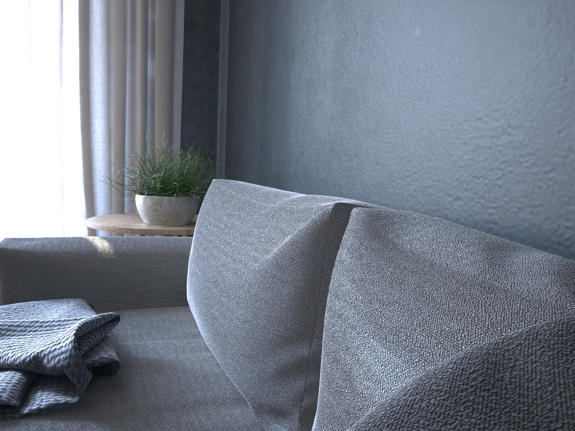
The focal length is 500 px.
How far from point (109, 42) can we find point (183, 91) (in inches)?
18.3

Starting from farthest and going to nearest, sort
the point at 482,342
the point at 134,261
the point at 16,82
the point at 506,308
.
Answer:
the point at 16,82, the point at 134,261, the point at 506,308, the point at 482,342

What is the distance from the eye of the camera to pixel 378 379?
1.31 ft

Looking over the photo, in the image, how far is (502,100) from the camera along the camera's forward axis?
80 centimetres

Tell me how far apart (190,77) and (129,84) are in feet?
1.27

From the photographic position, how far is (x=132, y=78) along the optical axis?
251 centimetres

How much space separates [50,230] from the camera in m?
2.46

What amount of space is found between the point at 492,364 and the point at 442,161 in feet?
2.33

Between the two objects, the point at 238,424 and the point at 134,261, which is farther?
the point at 134,261

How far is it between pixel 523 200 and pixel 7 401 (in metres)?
0.87

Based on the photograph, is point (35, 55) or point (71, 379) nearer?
point (71, 379)

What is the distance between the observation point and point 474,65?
33.8 inches

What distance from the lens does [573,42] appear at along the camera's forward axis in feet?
2.22

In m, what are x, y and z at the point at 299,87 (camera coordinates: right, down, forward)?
(0.04, -0.45, 1.65)

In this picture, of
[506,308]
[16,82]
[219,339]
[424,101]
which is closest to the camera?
[506,308]

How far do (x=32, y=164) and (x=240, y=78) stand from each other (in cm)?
107

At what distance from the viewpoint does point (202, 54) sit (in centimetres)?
279

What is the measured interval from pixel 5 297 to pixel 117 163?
4.05 ft

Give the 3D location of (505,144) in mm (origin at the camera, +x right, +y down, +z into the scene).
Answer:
(346, -126, 792)

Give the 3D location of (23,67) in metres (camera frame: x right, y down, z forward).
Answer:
(-1.25, -0.74, 2.36)

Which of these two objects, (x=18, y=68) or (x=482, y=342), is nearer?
(x=482, y=342)

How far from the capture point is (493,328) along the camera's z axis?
1.18 feet

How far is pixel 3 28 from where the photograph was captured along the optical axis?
2265mm
